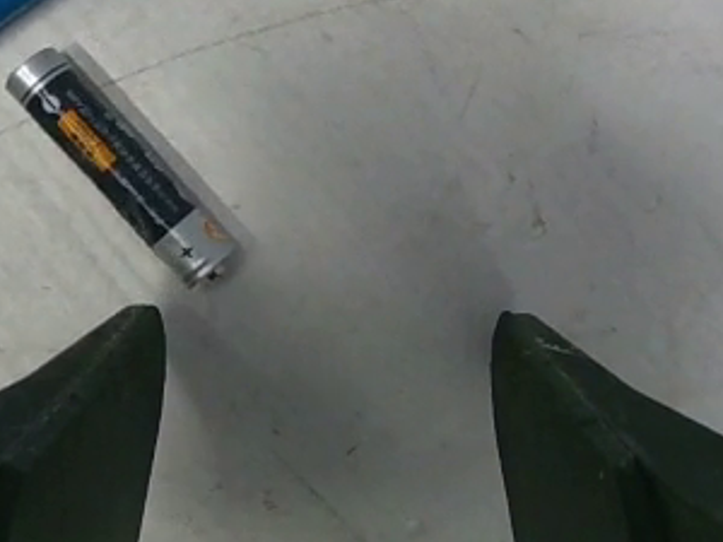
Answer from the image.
The image puts the point at (230, 157) at a depth of 148 mm.
The image puts the point at (642, 18) at a depth of 138 mm.
The image puts the point at (372, 244) at a depth of 150 mm.
The image puts the point at (439, 22) at a depth of 140 mm.
The image puts the point at (396, 514) at a depth of 161 mm.
